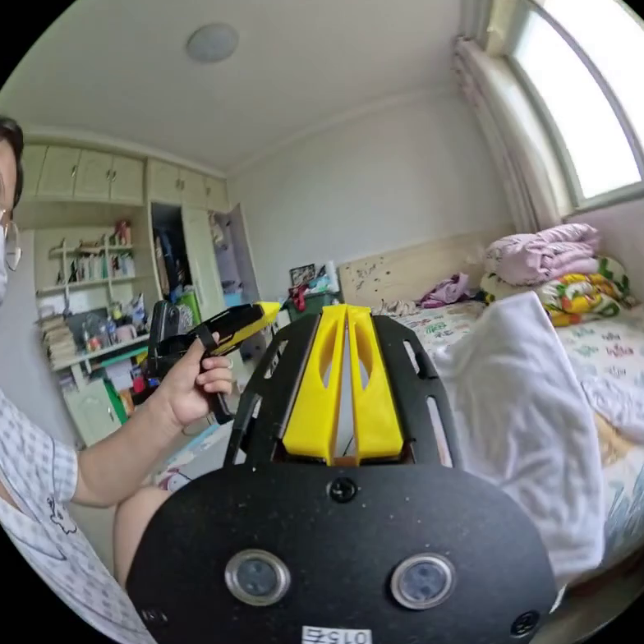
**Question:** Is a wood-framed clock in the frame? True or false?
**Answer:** False

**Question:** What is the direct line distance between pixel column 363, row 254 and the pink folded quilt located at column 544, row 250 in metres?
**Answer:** 1.8 m

